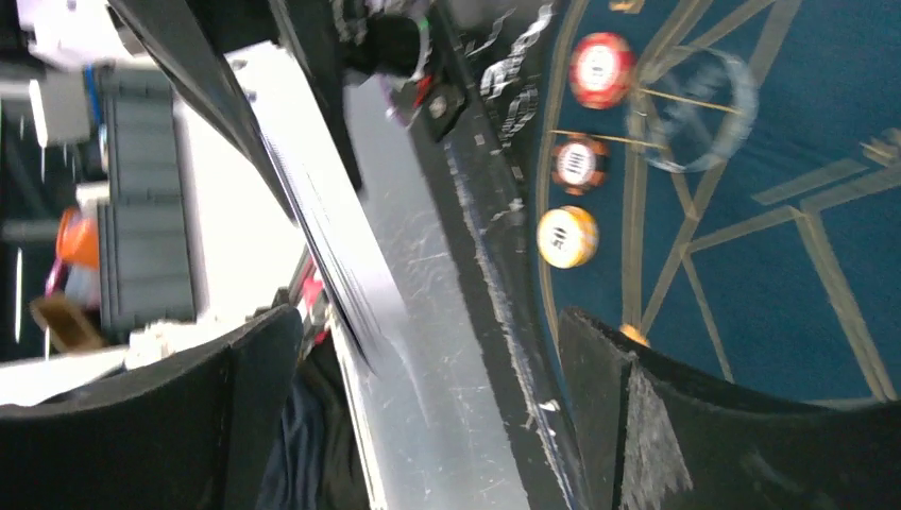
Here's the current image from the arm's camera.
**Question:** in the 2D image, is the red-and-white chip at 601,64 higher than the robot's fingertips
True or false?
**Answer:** true

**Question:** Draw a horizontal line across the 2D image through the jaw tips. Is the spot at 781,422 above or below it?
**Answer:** below

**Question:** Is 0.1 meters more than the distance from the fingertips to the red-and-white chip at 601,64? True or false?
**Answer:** false

